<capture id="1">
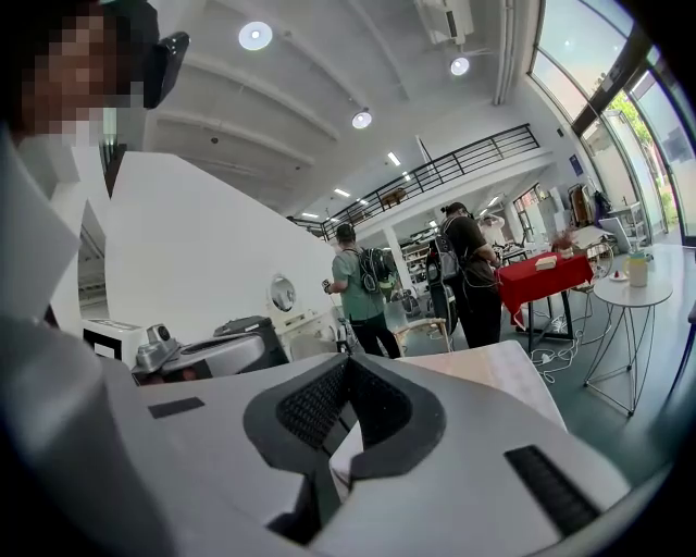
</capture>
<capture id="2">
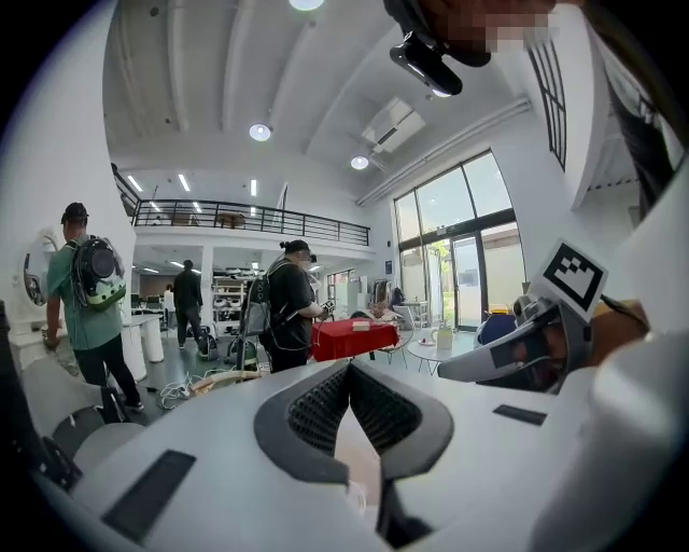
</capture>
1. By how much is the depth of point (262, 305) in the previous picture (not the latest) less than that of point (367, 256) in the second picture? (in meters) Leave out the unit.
3.61
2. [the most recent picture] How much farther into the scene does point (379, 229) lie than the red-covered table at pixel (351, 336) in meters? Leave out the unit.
4.35
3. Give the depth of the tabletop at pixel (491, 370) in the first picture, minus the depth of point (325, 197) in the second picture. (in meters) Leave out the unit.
-5.07
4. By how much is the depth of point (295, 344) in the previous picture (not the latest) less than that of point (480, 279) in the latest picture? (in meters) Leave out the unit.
1.93
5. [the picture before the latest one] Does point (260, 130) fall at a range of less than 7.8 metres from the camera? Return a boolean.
True
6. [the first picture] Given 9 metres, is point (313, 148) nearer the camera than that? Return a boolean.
True
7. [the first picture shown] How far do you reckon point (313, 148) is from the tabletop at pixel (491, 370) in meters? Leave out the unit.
7.12
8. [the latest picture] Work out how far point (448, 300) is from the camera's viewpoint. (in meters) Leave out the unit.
4.06
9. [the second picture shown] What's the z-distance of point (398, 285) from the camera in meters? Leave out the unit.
5.09
